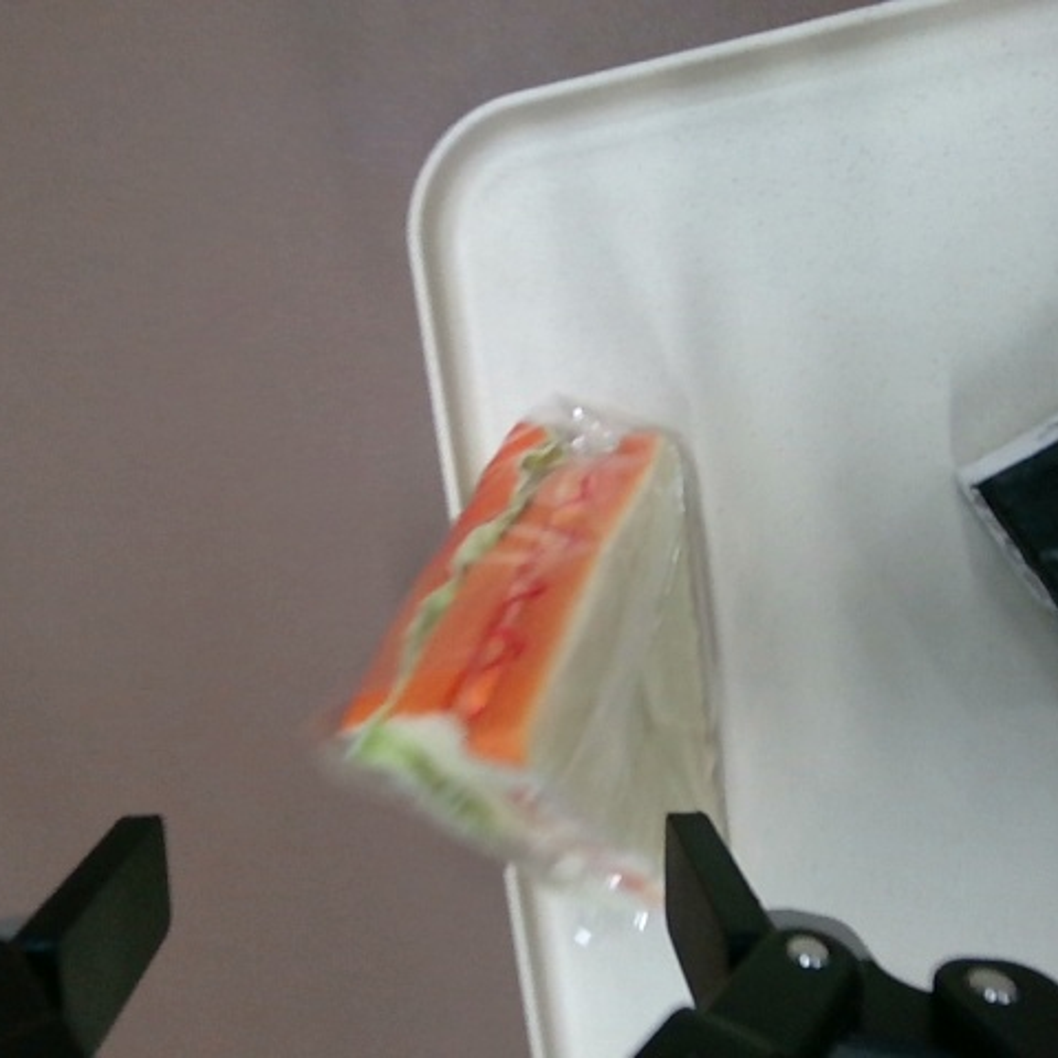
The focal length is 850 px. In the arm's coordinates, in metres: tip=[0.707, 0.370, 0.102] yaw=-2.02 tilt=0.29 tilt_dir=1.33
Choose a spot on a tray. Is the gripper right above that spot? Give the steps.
Tray: at (843, 247)
Where the gripper would land: (430, 811)
Offset right in the picture ≈ 0.077 m
Offset up in the picture ≈ 0.109 m
Picture right, in the arm's axes = (cos(yaw), sin(yaw)) = (cos(-2.02), sin(-2.02)) = (-0.434, -0.901)
Picture up, in the arm's axes = (-sin(yaw), cos(yaw)) = (0.901, -0.434)
Move = offset right × picture right + offset up × picture up = 0.077 × (-0.434, -0.901) + 0.109 × (0.901, -0.434) = (0.065, -0.117) m
Target = tip + move = (0.707, 0.370) + (0.065, -0.117) = (0.772, 0.253) m
Length of the move = √(0.065² + (-0.117)²) = 0.134 m
Lined up (within 0.02 m)? 0.134 ≥ 0.02, so no
